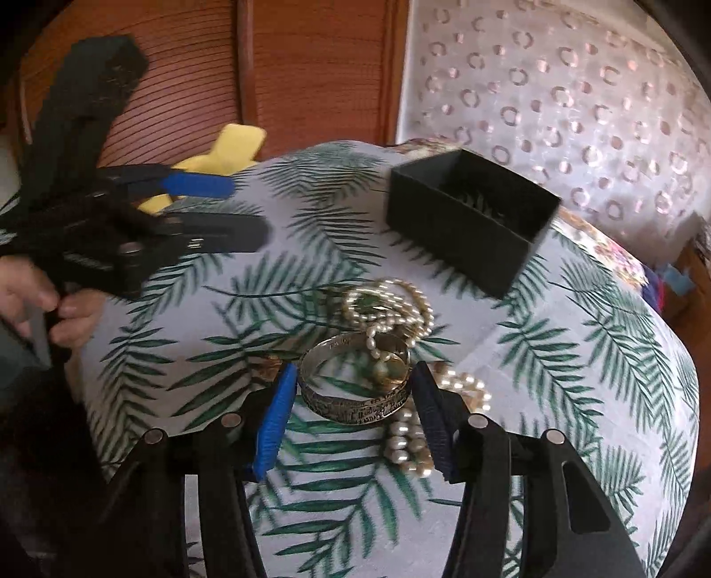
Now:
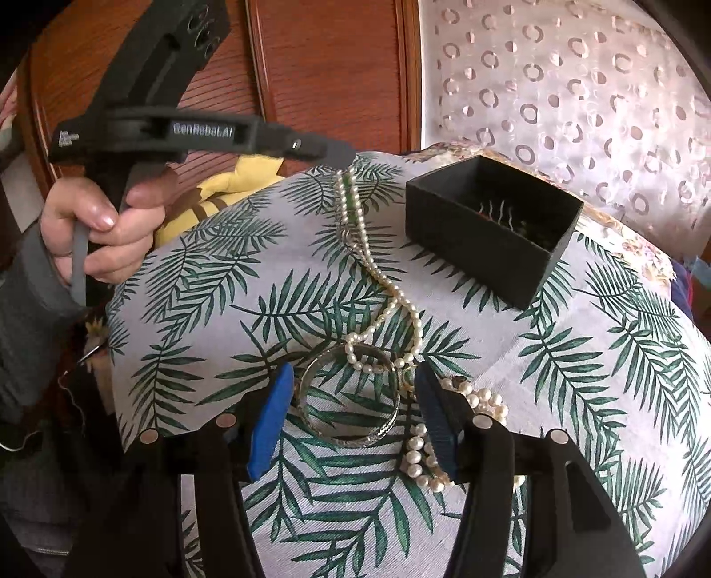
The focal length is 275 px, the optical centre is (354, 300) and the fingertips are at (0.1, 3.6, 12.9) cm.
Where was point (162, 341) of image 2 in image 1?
[132, 323]
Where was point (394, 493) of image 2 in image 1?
[378, 480]
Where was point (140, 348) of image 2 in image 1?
[108, 331]
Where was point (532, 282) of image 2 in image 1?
[510, 272]
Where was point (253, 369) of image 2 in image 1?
[226, 352]
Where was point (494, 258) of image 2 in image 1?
[475, 246]
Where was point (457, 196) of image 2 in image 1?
[440, 185]
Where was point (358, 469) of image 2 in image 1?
[340, 455]
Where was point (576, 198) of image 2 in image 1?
[554, 196]
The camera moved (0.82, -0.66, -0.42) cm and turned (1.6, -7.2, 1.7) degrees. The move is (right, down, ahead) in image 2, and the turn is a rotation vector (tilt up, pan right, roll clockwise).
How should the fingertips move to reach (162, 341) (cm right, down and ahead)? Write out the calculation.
In image 1: (132, 323)
Lens distortion: too large to triangulate
Depth by eye ≈ 19.1 cm
Right of the camera ≈ -16.4 cm
Down from the camera ≈ 3.5 cm
From the fingertips = (right, down, depth) − fingertips = (-16.4, 3.5, 19.1) − (0.1, 3.6, 12.9) = (-16.5, -0.1, 6.2) cm
Between the fingers? no
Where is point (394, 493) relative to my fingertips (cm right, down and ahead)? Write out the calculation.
In image 1: (378, 480)
Lens distortion: too large to triangulate
Depth by eye ≈ 11.1 cm
Right of the camera ≈ 2.0 cm
Down from the camera ≈ 9.7 cm
From the fingertips = (right, down, depth) − fingertips = (2.0, 9.7, 11.1) − (0.1, 3.6, 12.9) = (1.9, 6.1, -1.8) cm
Between the fingers? no
